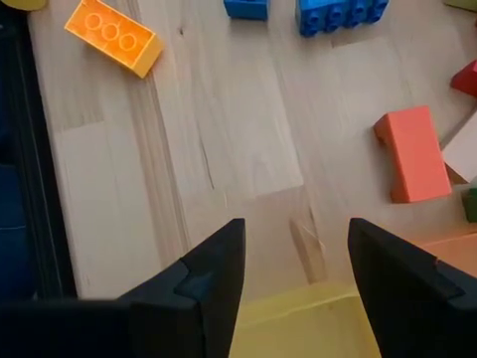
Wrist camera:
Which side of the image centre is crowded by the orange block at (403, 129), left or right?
right
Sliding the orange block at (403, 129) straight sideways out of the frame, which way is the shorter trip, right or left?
right
